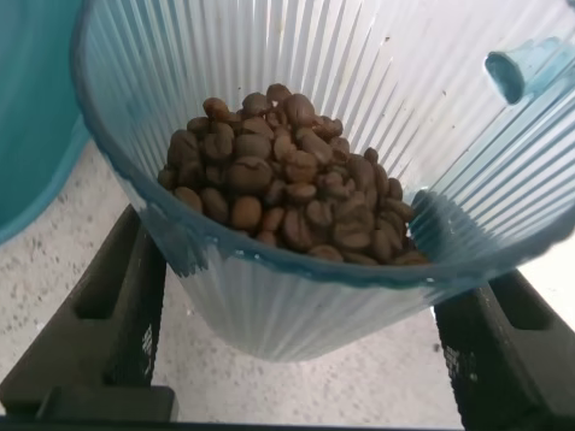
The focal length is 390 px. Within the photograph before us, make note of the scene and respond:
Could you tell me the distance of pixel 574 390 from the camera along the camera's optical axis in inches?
2.83

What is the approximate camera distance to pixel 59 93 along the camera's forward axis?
186 millimetres

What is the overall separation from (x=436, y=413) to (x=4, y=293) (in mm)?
494

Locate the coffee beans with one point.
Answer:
[282,173]

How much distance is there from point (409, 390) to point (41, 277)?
1.333 feet

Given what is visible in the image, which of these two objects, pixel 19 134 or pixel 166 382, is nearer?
pixel 19 134

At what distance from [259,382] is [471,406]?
0.25m

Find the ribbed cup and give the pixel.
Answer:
(362,179)

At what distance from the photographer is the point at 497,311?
87 millimetres

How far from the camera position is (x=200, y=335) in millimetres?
281

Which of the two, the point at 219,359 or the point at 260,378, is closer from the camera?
the point at 219,359

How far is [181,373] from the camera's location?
0.27 metres

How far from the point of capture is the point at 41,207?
147mm

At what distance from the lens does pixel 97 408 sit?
5.9 cm

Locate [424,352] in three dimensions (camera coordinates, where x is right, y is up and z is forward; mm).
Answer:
(165, -165, 481)

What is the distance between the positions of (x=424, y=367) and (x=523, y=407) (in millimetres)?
449

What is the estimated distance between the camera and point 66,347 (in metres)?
0.07

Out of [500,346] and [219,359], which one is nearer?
[500,346]

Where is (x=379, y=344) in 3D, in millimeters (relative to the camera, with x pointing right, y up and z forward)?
(96, -138, 420)
